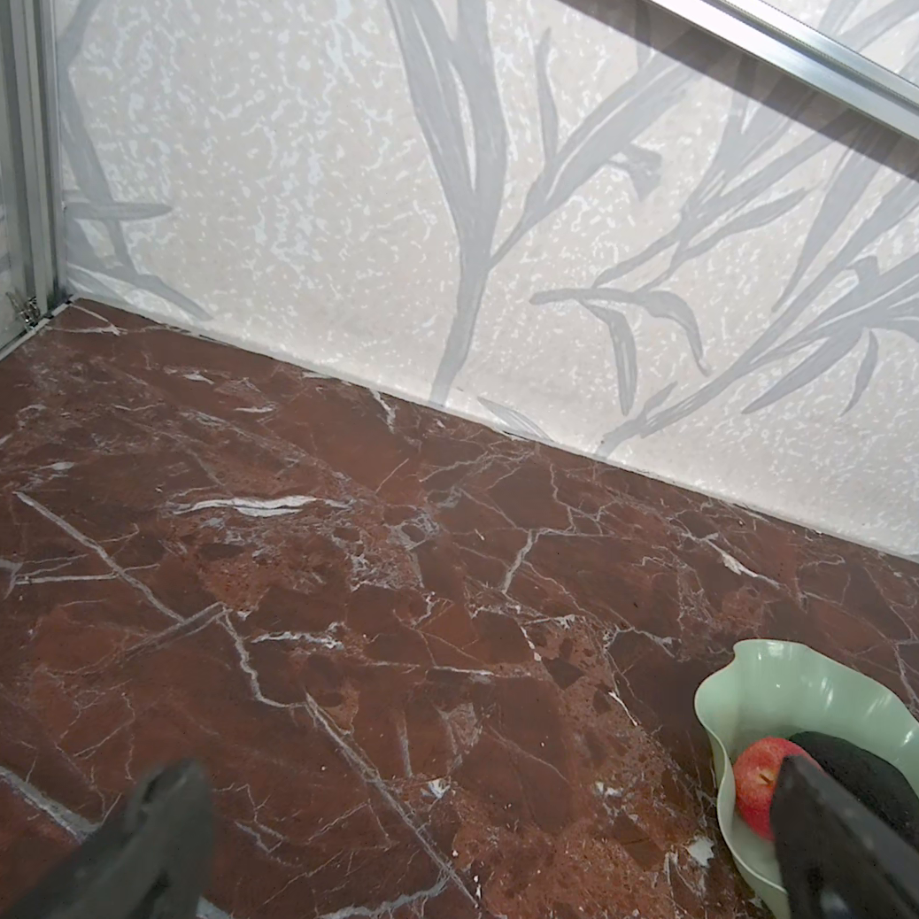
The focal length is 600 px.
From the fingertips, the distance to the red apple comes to 353 millimeters.
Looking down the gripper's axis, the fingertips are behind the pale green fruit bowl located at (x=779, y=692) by 245 millimeters.
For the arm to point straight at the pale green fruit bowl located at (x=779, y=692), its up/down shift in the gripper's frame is 246 millimeters down.
